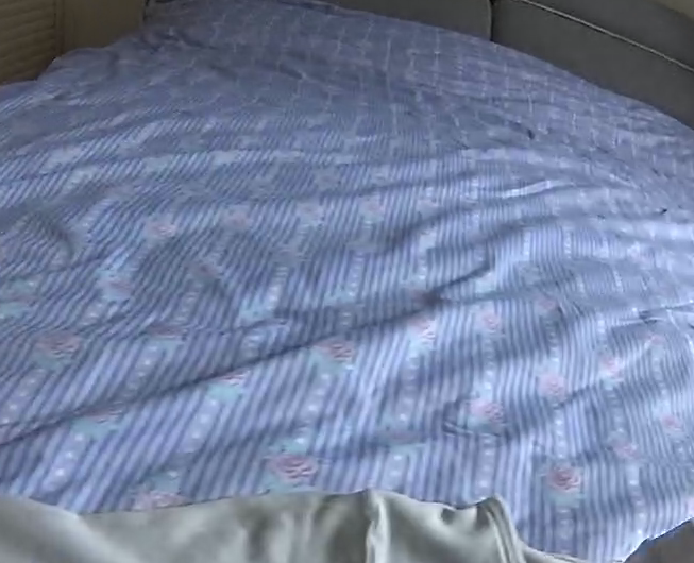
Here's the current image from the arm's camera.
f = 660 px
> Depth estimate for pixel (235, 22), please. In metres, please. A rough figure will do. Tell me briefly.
Along the camera's viewing axis, pixel (235, 22) is 1.44 m out.
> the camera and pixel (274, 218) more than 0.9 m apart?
No.
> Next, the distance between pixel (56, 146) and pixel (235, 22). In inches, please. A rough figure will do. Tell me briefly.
The direct distance between pixel (56, 146) and pixel (235, 22) works out to 37 in.
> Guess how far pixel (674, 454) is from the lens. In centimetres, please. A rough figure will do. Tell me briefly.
Seen from the camera, pixel (674, 454) lies at a depth of 40 cm.
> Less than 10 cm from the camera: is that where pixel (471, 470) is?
No.
